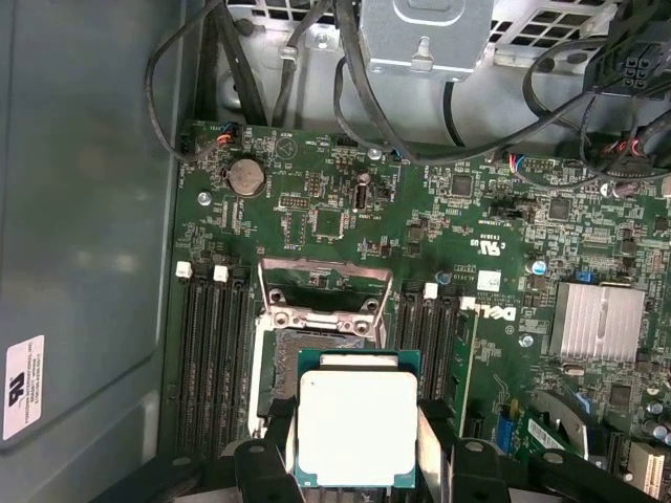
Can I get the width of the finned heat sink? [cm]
4.7
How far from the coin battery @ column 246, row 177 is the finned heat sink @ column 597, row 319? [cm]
21.6
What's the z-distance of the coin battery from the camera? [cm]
23.5
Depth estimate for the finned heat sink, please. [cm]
23.6
